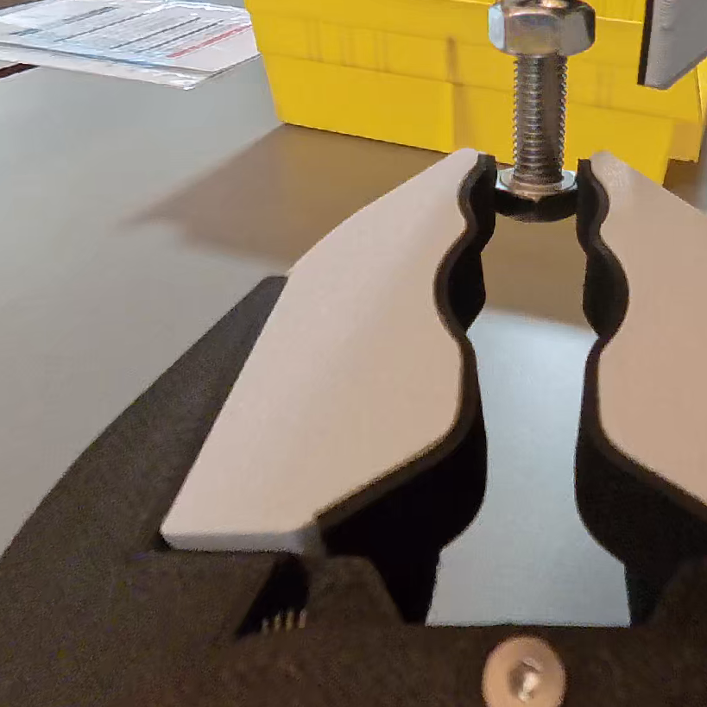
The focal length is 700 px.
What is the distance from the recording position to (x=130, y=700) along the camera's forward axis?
0.06 meters

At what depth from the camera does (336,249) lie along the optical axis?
0.340ft

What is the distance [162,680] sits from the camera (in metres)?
0.06

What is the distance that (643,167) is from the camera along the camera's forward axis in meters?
0.37

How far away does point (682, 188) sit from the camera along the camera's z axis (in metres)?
0.38

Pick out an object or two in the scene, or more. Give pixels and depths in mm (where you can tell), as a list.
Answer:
- nut [538,185]: 123 mm
- steel bolt [539,97]: 113 mm
- yellow plastic bin [381,71]: 410 mm
- clear sleeve [94,26]

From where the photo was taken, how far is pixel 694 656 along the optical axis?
52mm

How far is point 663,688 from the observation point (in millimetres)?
52
